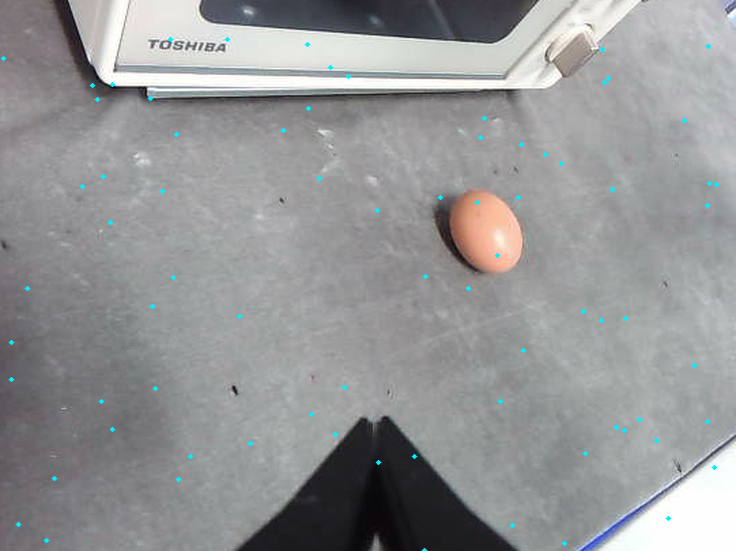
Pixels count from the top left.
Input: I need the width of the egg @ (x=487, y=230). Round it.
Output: 5 centimetres
